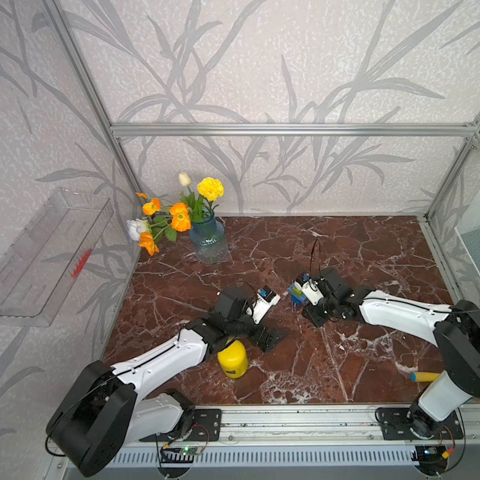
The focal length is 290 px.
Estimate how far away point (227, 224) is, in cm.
120.6
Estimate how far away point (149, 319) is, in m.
0.946
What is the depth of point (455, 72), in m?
0.852
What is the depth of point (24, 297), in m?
0.626
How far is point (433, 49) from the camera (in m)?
0.810
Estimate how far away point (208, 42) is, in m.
0.791
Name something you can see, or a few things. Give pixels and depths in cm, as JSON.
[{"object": "aluminium front rail", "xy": [270, 426], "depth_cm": 76.4}, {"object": "blue glass vase", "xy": [209, 242], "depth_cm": 99.4}, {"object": "aluminium frame crossbar", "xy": [445, 130], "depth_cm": 95.4}, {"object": "artificial flower bouquet", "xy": [199, 206], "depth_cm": 98.3}]
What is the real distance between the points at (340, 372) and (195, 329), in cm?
45.6
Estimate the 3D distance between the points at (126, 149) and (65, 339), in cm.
62.9
